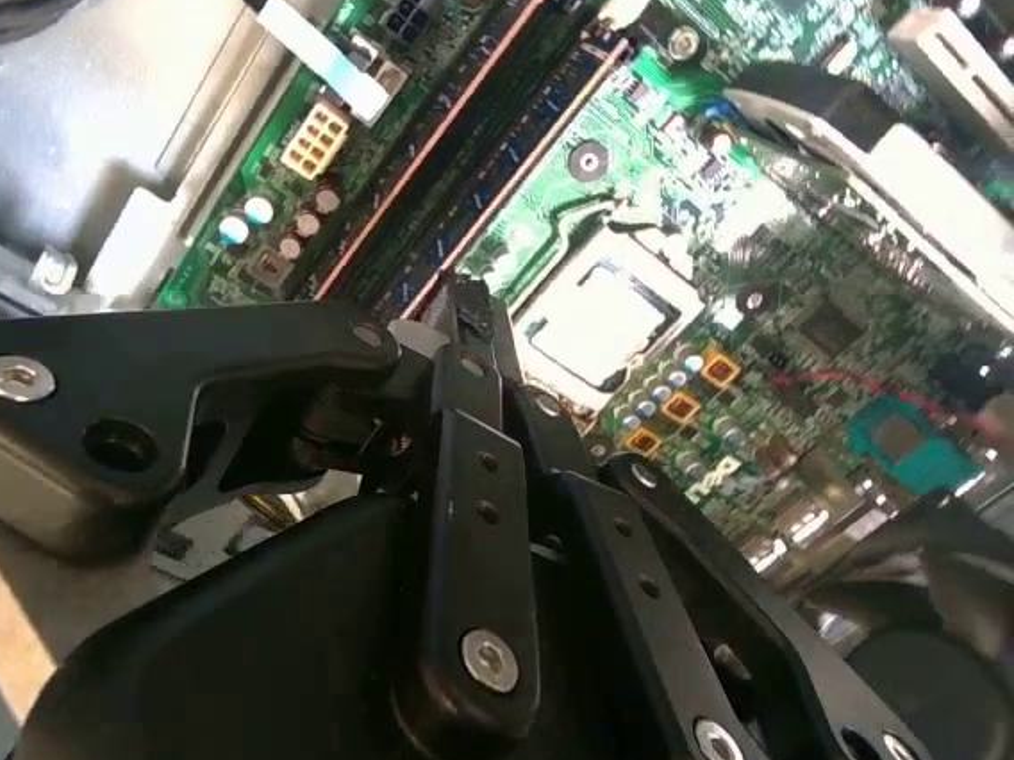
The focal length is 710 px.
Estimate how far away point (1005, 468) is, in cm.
22.3
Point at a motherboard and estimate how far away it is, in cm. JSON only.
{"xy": [666, 129], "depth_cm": 20.0}
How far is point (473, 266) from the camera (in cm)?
22.0
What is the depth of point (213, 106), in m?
0.208
